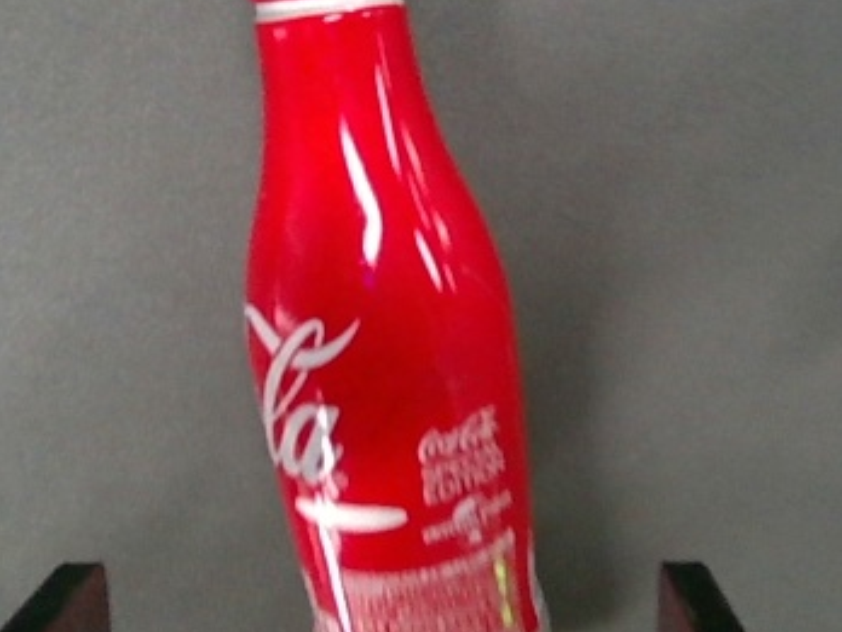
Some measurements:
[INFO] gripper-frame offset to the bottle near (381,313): 0 cm to the right, 4 cm up, 1 cm forward
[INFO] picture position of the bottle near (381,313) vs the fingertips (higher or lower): higher
